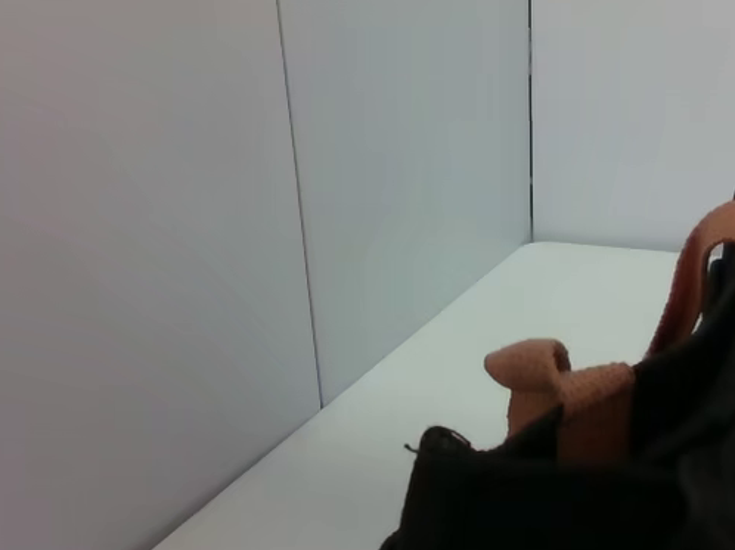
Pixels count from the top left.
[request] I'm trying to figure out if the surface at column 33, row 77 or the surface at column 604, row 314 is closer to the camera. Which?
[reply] That would be the surface at column 33, row 77.
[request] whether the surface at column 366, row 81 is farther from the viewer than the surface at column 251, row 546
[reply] Yes
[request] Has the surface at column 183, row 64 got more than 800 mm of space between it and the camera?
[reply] No
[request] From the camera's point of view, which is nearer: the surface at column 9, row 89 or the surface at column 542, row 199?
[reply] The surface at column 9, row 89 is closer.
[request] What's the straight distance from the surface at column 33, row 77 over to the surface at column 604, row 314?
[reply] Estimated: 494 mm.
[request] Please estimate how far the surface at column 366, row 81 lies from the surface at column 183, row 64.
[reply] The distance is about 183 mm.
